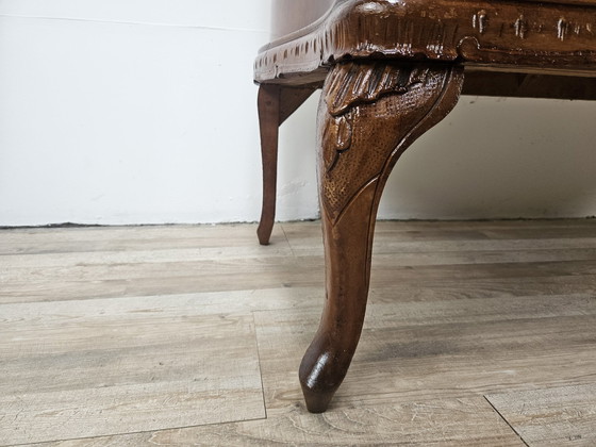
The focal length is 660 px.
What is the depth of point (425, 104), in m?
0.462
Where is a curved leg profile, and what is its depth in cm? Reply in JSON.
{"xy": [357, 189], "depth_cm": 47.7}
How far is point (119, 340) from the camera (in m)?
0.681
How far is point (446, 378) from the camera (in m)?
0.607
